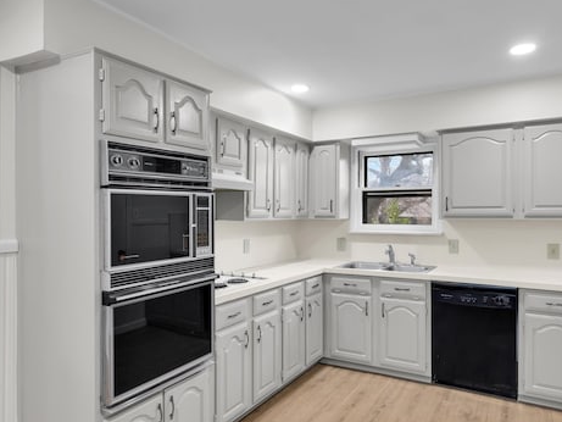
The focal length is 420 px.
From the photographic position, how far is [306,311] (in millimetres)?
3528

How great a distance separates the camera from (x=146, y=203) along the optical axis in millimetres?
2075

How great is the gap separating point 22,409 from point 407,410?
2354 mm

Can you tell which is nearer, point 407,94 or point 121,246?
point 121,246

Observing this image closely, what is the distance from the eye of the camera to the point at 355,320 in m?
3.67

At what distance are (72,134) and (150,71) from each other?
18.8 inches

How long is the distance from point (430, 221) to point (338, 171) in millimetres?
1025

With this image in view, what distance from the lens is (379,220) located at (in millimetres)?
4350

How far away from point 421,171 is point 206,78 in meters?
2.33

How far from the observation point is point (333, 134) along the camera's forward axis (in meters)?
4.16

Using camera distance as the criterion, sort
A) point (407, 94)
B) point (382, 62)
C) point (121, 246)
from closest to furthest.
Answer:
1. point (121, 246)
2. point (382, 62)
3. point (407, 94)

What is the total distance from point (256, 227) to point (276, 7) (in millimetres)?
2204

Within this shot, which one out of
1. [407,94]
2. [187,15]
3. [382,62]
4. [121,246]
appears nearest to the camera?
[121,246]

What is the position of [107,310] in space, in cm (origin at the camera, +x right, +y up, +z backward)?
(-76, -44, -192)

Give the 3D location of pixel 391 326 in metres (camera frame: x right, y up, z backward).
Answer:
(0.93, -0.96, -3.50)

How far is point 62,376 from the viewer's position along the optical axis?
6.63 feet

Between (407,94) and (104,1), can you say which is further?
(407,94)

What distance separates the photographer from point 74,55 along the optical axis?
198 cm

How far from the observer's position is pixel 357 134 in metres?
4.03

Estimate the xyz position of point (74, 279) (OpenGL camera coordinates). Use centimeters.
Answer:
(-93, -31, -197)

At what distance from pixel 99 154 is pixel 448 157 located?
2.81m

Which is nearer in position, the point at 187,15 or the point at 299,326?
the point at 187,15

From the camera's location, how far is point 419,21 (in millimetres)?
2352
